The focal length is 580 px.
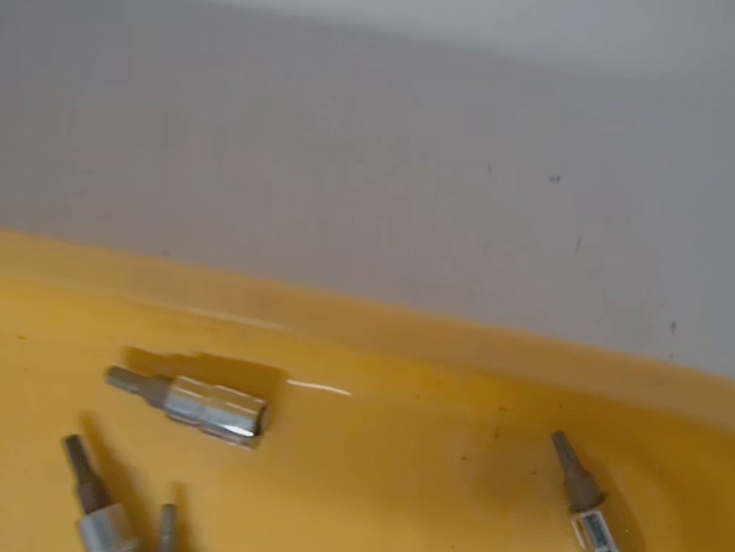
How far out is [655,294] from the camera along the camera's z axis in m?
0.14

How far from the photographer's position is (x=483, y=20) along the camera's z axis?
0.487 ft

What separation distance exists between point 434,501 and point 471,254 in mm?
57

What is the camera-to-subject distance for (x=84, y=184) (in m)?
0.14

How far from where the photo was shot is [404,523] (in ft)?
0.44

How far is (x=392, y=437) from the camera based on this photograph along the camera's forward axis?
137 mm

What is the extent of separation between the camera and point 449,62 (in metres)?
0.15

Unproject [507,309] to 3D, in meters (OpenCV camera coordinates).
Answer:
(0.034, 0.009, 0.142)

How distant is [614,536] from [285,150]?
0.12 meters

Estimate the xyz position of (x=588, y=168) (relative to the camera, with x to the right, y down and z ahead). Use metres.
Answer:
(0.053, -0.023, 0.146)

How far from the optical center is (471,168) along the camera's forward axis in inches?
5.73

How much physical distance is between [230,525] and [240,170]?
0.08 meters

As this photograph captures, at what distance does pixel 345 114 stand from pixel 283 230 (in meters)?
0.03

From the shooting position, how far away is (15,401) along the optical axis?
0.14 m

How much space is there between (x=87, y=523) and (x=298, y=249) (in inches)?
3.07

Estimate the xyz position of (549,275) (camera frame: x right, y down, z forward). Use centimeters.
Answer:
(4.4, 0.1, 14.4)

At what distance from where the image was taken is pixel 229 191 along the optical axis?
0.14 meters

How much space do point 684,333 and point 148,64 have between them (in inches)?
5.63
